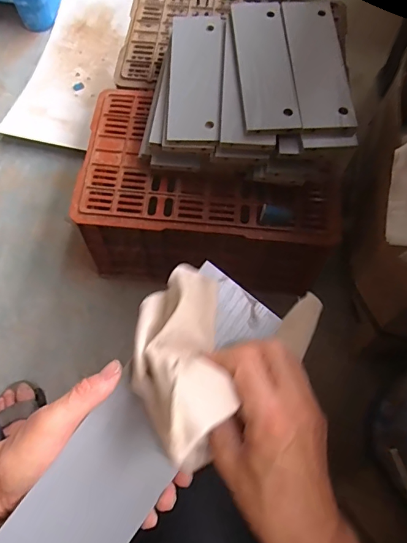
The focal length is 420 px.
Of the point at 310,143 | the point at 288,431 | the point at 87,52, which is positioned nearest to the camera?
the point at 288,431

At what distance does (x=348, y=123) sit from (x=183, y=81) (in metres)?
0.265

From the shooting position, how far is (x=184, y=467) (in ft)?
1.042

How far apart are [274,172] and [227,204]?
0.094 metres

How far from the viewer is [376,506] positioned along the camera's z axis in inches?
25.78

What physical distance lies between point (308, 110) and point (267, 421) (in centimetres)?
49.6

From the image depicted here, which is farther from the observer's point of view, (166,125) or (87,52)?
(87,52)

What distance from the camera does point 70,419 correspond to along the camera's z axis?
11.80 inches

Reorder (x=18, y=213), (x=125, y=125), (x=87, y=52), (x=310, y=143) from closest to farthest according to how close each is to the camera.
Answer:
(x=310, y=143)
(x=125, y=125)
(x=18, y=213)
(x=87, y=52)

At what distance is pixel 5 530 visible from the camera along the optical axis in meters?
0.292

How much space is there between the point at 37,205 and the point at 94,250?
28.6cm

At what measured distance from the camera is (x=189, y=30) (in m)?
0.718

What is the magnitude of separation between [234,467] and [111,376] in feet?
0.359

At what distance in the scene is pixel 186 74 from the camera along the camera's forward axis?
2.246 ft

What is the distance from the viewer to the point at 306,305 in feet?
1.260

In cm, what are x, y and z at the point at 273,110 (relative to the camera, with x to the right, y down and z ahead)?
(10.3, -23.7, 62.7)

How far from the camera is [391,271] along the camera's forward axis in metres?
0.618

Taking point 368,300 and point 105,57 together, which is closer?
point 368,300

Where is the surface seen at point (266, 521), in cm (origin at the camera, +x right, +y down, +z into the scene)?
(4.0, 16.0, 26.7)

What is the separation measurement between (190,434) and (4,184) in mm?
908

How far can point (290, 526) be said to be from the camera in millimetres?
266

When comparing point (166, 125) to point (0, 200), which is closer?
point (166, 125)

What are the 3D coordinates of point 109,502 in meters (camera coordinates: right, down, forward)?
(-0.071, 0.174, 0.312)
